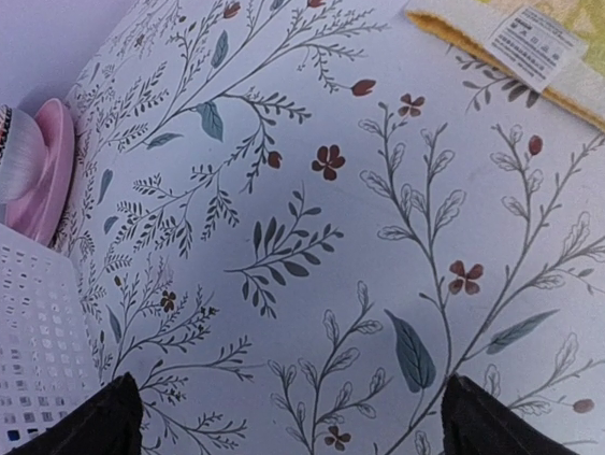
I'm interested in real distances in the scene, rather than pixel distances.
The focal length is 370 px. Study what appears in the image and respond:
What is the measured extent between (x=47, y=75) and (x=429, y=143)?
1.553 feet

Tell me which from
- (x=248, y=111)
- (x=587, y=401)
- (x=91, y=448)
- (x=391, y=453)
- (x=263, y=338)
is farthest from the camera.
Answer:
(x=248, y=111)

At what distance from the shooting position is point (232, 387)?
176 millimetres

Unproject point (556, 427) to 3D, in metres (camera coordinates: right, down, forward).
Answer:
(0.093, 0.073, 0.099)

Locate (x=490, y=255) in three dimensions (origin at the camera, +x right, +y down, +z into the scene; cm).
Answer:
(7.0, 1.1, 12.4)

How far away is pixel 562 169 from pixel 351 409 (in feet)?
0.418

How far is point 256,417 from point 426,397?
8.6 cm

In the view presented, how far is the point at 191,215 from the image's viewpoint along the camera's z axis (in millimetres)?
210

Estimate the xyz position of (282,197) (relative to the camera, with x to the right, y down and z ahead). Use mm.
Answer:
(-10, -15, 177)

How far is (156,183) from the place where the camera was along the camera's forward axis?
23.5 cm

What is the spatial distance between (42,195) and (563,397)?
486mm

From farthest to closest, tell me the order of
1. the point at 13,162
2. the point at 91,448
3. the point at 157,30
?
the point at 13,162, the point at 157,30, the point at 91,448

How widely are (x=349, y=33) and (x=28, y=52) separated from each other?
409mm

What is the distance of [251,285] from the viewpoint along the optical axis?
0.179 m

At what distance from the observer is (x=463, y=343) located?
124 mm

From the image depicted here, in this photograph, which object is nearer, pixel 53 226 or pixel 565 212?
pixel 565 212

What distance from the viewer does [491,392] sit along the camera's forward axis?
115 millimetres

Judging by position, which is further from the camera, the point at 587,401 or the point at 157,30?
the point at 157,30

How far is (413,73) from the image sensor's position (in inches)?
5.89

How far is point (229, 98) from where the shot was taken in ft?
0.685

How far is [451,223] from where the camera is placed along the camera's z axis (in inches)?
5.26

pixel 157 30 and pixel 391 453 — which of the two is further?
pixel 157 30

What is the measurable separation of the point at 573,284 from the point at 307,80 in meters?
0.154
